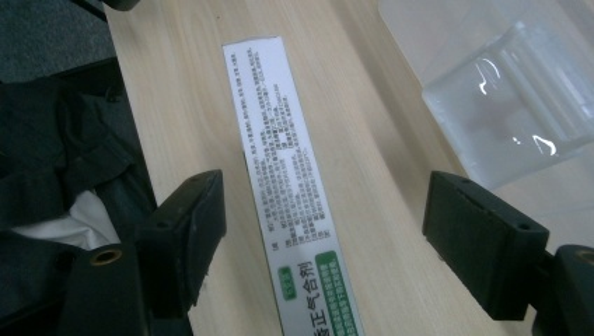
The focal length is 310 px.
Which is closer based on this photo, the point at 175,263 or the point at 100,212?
the point at 175,263

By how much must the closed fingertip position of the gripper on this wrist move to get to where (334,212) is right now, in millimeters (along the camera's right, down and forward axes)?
(17, 24, 98)

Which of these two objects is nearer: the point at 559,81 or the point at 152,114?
the point at 559,81

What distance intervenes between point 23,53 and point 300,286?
4.015 ft

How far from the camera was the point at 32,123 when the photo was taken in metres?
0.291

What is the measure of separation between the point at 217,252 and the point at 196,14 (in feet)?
0.625

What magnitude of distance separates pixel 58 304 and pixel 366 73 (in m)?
0.297

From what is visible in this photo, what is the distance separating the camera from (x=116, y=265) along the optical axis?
0.199 feet

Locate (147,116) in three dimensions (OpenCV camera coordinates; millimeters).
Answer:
(-109, -37, 222)

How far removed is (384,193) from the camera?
0.707 ft

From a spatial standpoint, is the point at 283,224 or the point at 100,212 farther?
the point at 100,212

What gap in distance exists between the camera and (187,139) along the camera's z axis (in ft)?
0.718

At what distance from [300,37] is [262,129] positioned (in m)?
0.087

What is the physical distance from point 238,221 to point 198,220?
131 millimetres

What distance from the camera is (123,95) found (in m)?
0.322

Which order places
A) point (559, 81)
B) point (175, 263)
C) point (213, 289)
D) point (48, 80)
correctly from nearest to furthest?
point (175, 263), point (559, 81), point (213, 289), point (48, 80)

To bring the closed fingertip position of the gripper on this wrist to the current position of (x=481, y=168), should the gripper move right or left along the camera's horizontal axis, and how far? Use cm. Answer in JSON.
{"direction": "right", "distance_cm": 9.1}

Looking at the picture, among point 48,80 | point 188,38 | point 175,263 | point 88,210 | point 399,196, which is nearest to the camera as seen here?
point 175,263

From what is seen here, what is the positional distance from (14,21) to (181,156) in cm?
121.3

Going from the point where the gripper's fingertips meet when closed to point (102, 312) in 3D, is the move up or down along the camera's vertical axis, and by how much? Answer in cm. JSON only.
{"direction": "down", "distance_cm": 1.7}

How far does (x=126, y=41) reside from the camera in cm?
23.8

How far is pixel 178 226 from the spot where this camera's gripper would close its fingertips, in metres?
0.057

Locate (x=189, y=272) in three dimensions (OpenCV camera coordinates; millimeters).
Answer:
(-25, 24, 71)

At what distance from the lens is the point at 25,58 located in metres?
0.947

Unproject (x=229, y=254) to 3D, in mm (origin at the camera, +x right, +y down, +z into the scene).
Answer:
(-44, 56, 199)

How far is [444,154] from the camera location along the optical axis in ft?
0.746

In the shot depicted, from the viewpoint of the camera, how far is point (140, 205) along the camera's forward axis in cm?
28.5
